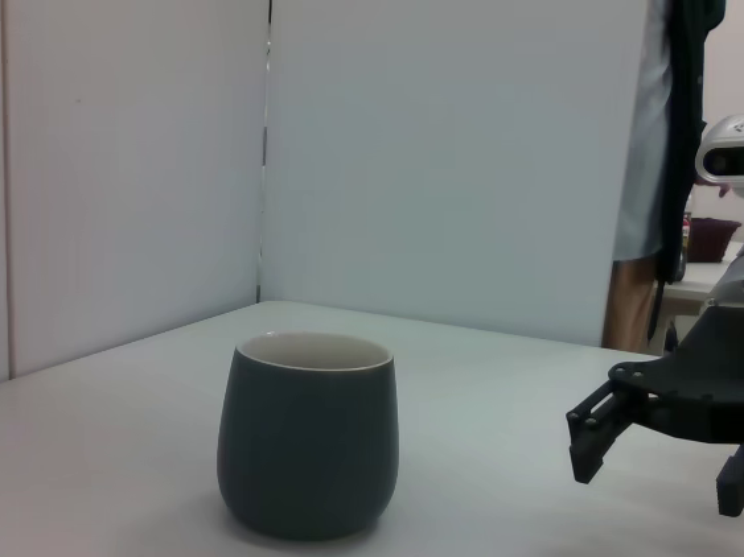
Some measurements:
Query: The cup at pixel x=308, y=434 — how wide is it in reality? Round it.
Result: 9 centimeters
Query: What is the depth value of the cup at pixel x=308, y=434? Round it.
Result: 38 centimeters
